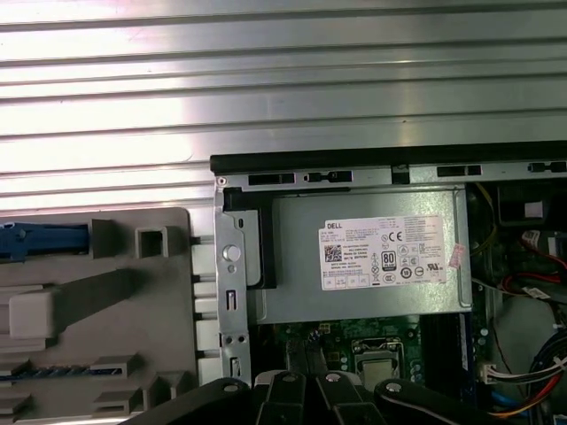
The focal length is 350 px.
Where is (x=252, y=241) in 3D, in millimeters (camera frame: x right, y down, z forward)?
(-17, 14, 201)

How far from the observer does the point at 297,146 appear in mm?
375

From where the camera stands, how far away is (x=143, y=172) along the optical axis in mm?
371

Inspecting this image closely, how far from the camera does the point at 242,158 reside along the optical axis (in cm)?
20.1

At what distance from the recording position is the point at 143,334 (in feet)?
1.18

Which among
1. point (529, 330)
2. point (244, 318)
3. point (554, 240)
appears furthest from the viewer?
point (529, 330)

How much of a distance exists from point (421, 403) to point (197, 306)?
302mm

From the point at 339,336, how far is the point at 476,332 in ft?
0.45

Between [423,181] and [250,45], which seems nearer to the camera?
[423,181]

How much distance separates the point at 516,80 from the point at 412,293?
0.31 m

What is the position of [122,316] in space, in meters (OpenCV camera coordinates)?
(-0.165, 0.102, 0.360)

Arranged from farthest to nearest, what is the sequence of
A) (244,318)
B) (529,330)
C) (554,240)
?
(529,330)
(554,240)
(244,318)

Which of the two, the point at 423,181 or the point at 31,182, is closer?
the point at 423,181

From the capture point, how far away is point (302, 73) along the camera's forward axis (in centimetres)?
37.8

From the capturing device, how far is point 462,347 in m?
0.33

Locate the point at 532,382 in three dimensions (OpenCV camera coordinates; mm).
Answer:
(227, 149, 315)

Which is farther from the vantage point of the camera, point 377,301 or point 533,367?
point 533,367

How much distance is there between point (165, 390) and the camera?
0.34m

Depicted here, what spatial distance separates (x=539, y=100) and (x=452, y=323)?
0.858ft

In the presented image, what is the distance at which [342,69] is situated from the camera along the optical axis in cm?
37.8

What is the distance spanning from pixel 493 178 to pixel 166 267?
300mm

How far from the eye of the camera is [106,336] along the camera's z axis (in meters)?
0.36

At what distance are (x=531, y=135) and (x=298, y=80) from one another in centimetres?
26.1
